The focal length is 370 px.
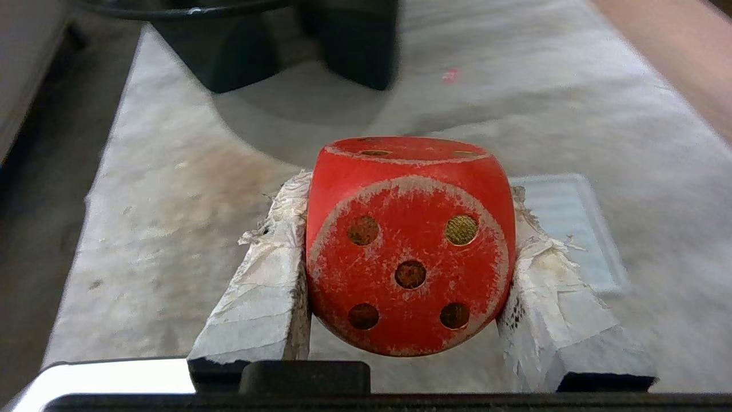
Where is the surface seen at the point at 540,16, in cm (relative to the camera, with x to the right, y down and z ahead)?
(54.7, -60.6, 114.9)

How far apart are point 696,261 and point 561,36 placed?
0.732 metres

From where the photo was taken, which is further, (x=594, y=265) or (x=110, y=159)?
(x=110, y=159)

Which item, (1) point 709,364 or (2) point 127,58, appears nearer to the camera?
(1) point 709,364

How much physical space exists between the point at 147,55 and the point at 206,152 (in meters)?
0.579

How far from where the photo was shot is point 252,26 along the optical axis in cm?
97.4

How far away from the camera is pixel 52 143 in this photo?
3.508 ft

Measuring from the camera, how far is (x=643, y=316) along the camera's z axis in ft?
2.150

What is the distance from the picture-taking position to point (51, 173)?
3.291 feet

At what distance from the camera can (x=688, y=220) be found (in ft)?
2.446

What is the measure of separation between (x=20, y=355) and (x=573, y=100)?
1.384 meters

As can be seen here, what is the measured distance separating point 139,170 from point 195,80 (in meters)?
0.359

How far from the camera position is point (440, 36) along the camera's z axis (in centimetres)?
114.3

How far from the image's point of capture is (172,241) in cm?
84.6

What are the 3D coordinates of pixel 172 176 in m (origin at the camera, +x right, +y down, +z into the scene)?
(-0.506, -0.084, 0.953)

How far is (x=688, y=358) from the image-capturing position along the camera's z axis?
24.16 inches

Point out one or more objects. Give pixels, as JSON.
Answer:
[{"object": "red die", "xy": [409, 246]}]

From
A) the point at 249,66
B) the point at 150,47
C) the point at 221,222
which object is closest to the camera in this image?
the point at 221,222
